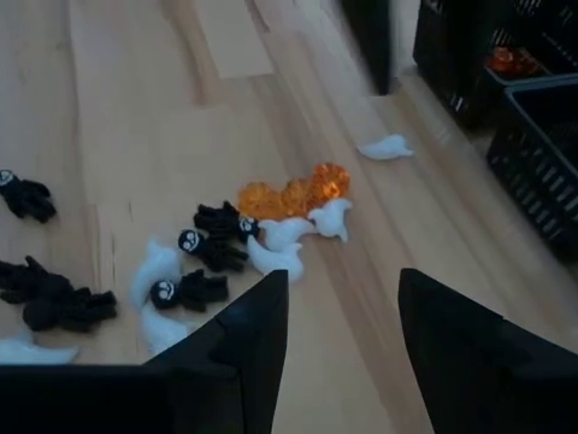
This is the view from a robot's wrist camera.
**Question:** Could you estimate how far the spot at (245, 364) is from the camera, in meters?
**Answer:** 0.061 m.

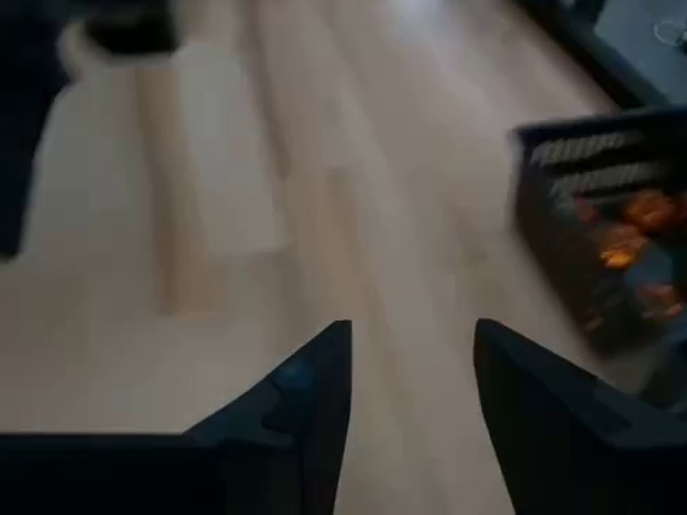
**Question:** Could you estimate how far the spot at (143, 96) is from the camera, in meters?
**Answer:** 0.298 m.

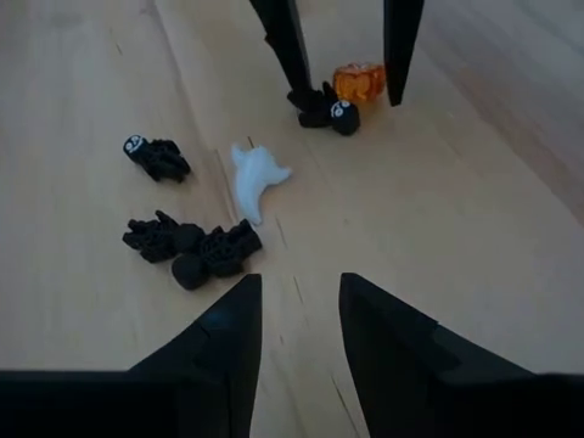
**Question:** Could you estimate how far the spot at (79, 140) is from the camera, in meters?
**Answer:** 0.220 m.

